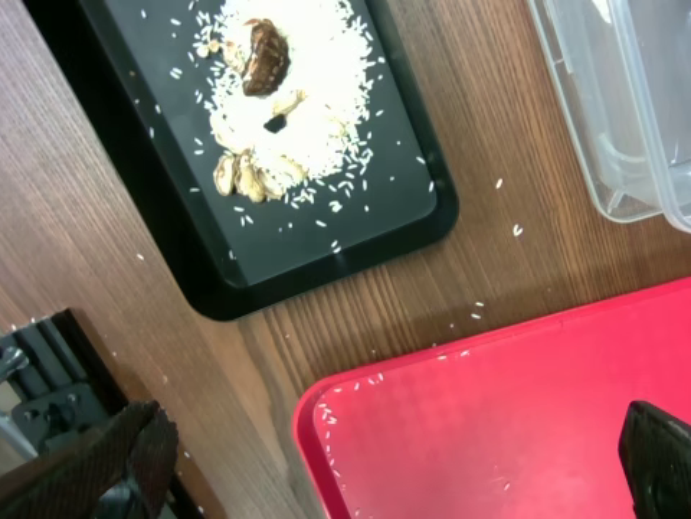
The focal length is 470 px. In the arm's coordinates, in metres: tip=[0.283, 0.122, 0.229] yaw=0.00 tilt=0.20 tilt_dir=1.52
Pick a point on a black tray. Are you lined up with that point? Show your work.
Black tray: pixel (117, 51)
Going straight down, the gripper lands at: (394, 222)
Offset right in the image ≈ -0.180 m
Offset up in the image ≈ 0.112 m
Image right, in the arm's axes = (cos(yaw), sin(yaw)) = (cos(0.00), sin(0.00)) = (1.000, 0.000)
Image up, in the arm's axes = (-sin(yaw), cos(yaw)) = (0.000, 1.000)
Move = offset right × image right + offset up × image up = -0.180 × (1.000, 0.000) + 0.112 × (0.000, 1.000) = (-0.180, 0.112) m
New position = tip + move = (0.283, 0.122) + (-0.180, 0.112) = (0.103, 0.234) m
Distance to move = √((-0.180)² + 0.112²) = 0.212 m
Lined up (within 0.02 m)? 0.212 ≥ 0.02, so no
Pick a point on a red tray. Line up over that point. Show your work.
Red tray: pixel (465, 430)
Going straight down, the gripper lands at: (394, 222)
Offset right in the image ≈ 0.058 m
Offset up in the image ≈ -0.168 m
Image right, in the arm's axes = (cos(yaw), sin(yaw)) = (cos(0.00), sin(0.00)) = (1.000, 0.000)
Image up, in the arm's axes = (-sin(yaw), cos(yaw)) = (0.000, 1.000)
Move = offset right × image right + offset up × image up = 0.058 × (1.000, 0.000) + (-0.168) × (0.000, 1.000) = (0.058, -0.168) m
New position = tip + move = (0.283, 0.122) + (0.058, -0.168) = (0.341, -0.046) m
Distance to move = √(0.058² + (-0.168)²) = 0.178 m
Lined up already (within 0.02 m)? 0.178 ≥ 0.02, so no
